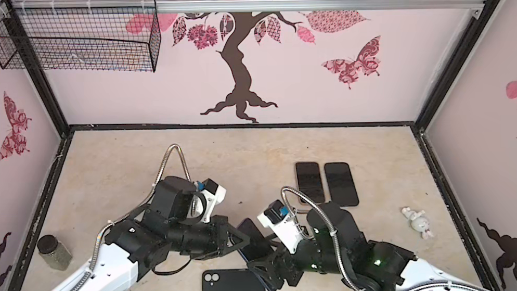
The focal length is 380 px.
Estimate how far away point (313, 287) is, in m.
0.90
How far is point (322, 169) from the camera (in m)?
1.12
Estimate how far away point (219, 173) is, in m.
1.12
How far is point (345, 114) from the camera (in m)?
1.24
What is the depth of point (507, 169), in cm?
84.2
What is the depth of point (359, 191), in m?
1.07
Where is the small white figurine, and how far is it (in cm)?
(419, 223), 97.9 cm
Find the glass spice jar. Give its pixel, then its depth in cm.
(52, 251), 86.3 cm
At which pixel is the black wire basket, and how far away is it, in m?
(43, 28), 0.967 m
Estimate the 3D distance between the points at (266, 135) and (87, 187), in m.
0.57
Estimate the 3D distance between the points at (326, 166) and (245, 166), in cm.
24.2
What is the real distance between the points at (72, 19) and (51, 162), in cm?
47.3
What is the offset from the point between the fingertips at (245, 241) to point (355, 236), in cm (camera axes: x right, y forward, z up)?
16.6, -15.5, 4.1
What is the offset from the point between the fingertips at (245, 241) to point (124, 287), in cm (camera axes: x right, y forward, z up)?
-18.2, -22.2, -1.6
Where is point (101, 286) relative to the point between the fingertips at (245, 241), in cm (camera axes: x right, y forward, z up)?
-20.1, -25.7, -0.4
